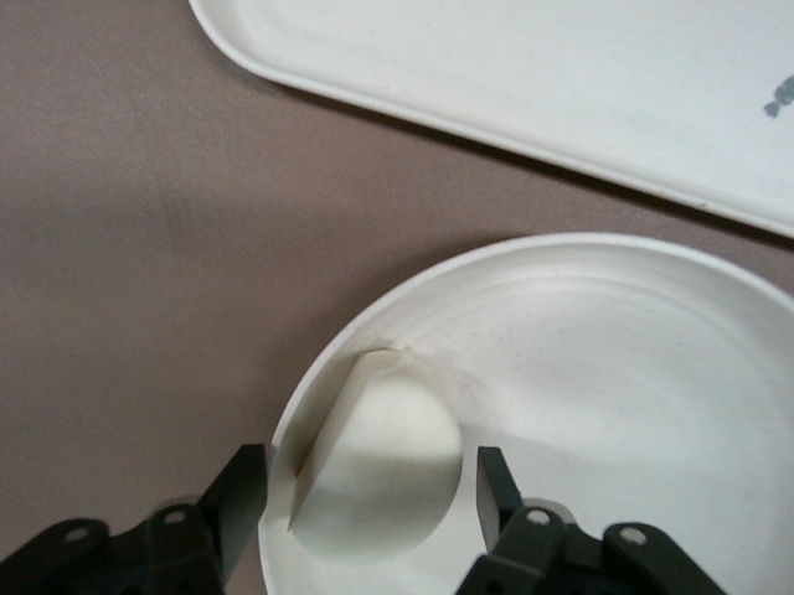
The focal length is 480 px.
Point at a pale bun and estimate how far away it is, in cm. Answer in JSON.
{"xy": [377, 466], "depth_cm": 13.6}
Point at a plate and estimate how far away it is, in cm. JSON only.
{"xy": [619, 372], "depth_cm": 15.8}
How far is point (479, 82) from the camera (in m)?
0.152
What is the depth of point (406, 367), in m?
0.144
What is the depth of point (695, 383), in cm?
15.8
